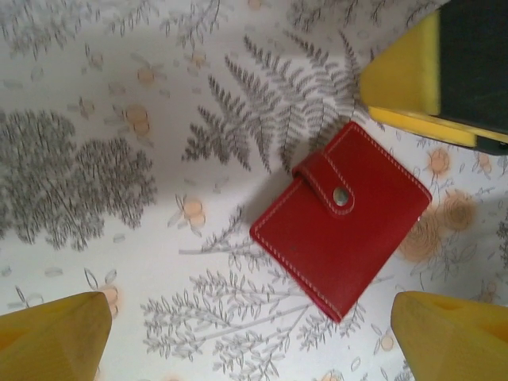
From the wrist cam's point of view, where is the closing strap at 318,170 relative to the gripper's aim, horizontally and vertically?
1) right 3.3 centimeters; up 0.5 centimeters
2) left 3.3 centimeters; up 0.5 centimeters
1
how much to nudge the hand left or right for the silver snap stud at 341,196
1) right 4.7 centimeters
2) left 4.7 centimeters
1
How far forward until the jaws are level with the silver snap stud at 341,196?
1) 5.5 centimeters
2) 9.0 centimeters
3) 14.8 centimeters
2
After going 5 centimeters forward, am I still short of the closing strap at 318,170?
1) Yes
2) No
1
